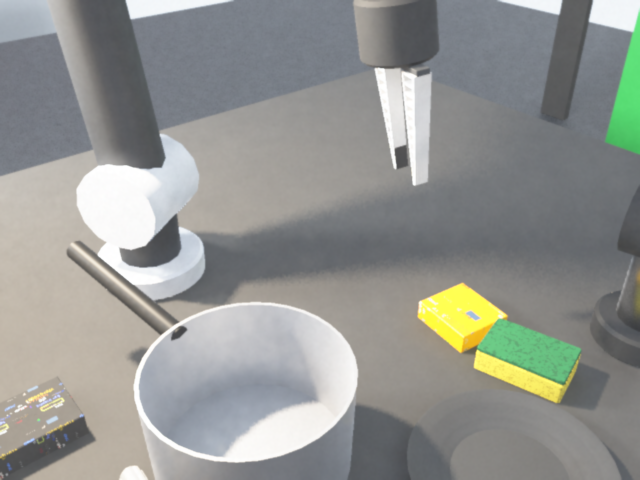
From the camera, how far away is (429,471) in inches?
25.07

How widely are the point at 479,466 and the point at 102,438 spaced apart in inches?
15.02

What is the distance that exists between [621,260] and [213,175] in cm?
67.3

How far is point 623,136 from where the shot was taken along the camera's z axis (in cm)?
220.9

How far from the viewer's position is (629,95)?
2.144 metres

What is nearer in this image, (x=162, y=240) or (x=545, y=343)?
(x=545, y=343)

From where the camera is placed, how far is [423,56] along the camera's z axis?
629 millimetres

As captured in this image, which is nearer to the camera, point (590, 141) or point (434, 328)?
point (434, 328)

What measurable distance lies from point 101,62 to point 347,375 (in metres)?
0.433

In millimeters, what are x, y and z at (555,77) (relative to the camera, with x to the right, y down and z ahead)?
(1175, -811, 3324)

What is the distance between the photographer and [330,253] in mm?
970

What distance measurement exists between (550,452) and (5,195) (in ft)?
3.028

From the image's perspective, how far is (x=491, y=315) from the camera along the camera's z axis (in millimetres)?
812

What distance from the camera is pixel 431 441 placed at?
667 mm

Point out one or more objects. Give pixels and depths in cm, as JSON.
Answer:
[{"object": "sponge", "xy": [527, 359], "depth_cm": 73.6}]

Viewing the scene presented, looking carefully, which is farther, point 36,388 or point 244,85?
point 244,85

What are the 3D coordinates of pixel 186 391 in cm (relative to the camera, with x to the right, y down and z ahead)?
(-14.0, 15.9, 70.1)

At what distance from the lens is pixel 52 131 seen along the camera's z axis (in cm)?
325.6
